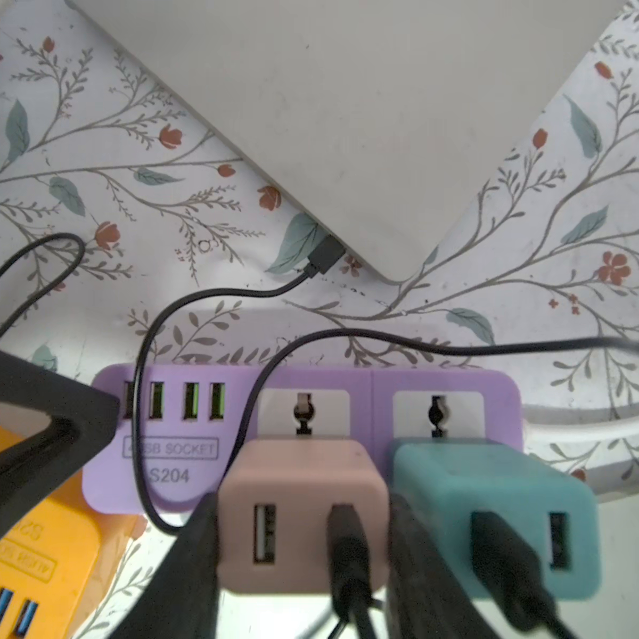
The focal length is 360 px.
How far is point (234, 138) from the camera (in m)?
0.161
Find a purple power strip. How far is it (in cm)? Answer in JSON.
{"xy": [188, 447], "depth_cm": 12.9}
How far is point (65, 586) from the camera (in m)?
0.123
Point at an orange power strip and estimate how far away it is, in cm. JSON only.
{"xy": [36, 587], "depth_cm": 12.2}
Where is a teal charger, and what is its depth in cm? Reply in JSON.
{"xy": [455, 477], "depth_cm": 9.3}
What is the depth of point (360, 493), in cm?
8.4
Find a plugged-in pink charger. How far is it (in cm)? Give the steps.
Position in the image: (288, 480)
Edges: (218, 515), (388, 515)
Apparent size = 388 - 218 = 170 px
Physical size ~ 4.0 cm
Distance from the camera = focal length * physical size / apparent size = 360 * 4.0 / 170 = 8.5 cm
